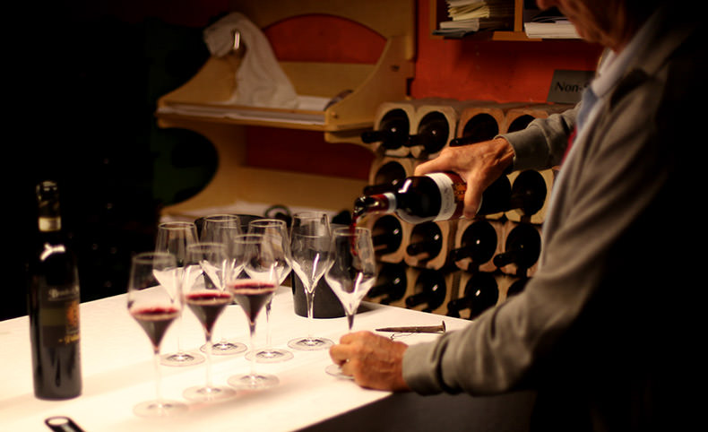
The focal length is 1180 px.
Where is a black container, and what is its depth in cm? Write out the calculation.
Pixel: (321, 296)
Edge pixels: (316, 317), (330, 224)
Size in pixels = sqrt((330 - 316)^2 + (317 - 224)^2) = 94 px
Real size ≈ 16.3 cm
Distance from the camera = focal length * real size / size in pixels = 1180 * 16.3 / 94 = 204.6 cm
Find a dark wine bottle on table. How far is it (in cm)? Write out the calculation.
Pixel: (53, 305)
Edge pixels: (47, 181), (58, 398)
Size in pixels = sqrt((58 - 47)^2 + (398 - 181)^2) = 217 px
Real size ≈ 29.9 cm
Distance from the camera = focal length * real size / size in pixels = 1180 * 29.9 / 217 = 162.6 cm
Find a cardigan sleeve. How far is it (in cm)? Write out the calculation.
Pixel: (542, 141)
Edge pixels: (513, 166), (579, 106)
Size in pixels = sqrt((579 - 513)^2 + (166 - 106)^2) = 89 px
Real size ≈ 16.0 cm
Distance from the camera = focal length * real size / size in pixels = 1180 * 16.0 / 89 = 212.1 cm
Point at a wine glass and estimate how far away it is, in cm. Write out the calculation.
Pixel: (154, 315)
Edge pixels: (152, 252), (159, 415)
Size in pixels = sqrt((159 - 152)^2 + (415 - 252)^2) = 163 px
Real size ≈ 22.5 cm
Distance from the camera = focal length * real size / size in pixels = 1180 * 22.5 / 163 = 162.9 cm
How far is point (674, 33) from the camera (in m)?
1.51
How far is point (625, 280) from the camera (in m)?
1.49
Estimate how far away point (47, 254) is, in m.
1.62
